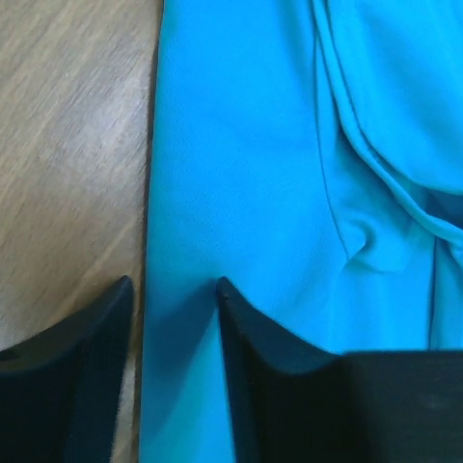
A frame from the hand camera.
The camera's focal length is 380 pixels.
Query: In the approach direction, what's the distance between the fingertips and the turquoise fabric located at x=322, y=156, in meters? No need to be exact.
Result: 0.06
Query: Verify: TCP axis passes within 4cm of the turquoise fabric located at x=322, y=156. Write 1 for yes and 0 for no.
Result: 0
